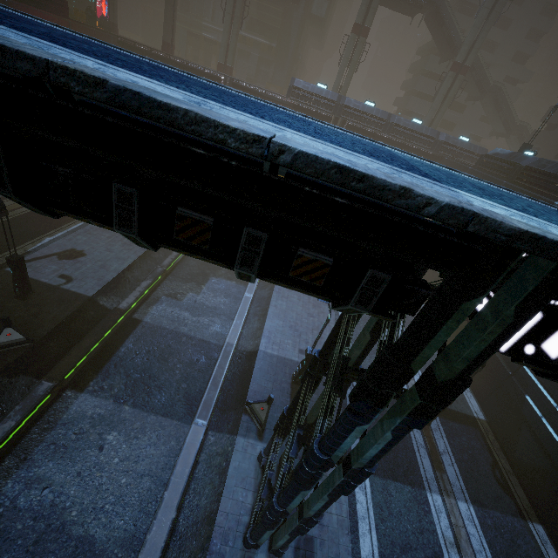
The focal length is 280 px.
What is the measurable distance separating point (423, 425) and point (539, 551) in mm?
14499

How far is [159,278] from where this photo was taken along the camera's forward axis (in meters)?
20.1

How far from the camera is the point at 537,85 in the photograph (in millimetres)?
62188

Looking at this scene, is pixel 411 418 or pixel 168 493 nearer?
pixel 411 418

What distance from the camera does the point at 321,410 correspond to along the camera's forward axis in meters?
6.32

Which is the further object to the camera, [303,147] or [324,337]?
[324,337]

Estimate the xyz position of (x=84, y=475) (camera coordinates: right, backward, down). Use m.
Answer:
(-7.24, -10.37, 7.31)

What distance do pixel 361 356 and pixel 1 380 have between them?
1422 cm

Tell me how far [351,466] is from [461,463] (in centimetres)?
1270

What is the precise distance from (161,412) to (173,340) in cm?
438

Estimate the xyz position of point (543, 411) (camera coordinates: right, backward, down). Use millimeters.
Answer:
(13471, -14203, 6724)

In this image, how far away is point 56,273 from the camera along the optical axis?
54.0 ft

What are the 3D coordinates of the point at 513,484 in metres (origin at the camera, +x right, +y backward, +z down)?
(11.92, -14.16, 10.42)

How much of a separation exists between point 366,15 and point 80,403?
160ft

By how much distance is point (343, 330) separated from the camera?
655cm

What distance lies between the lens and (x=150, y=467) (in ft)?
36.6

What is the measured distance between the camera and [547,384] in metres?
14.4

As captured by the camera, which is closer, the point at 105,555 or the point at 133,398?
the point at 105,555

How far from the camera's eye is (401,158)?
3.87 m

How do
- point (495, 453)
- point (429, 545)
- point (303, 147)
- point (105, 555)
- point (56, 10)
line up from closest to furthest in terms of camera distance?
1. point (303, 147)
2. point (105, 555)
3. point (429, 545)
4. point (495, 453)
5. point (56, 10)

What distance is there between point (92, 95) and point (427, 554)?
16113 mm

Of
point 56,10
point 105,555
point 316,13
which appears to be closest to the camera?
point 105,555

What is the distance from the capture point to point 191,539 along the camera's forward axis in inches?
378
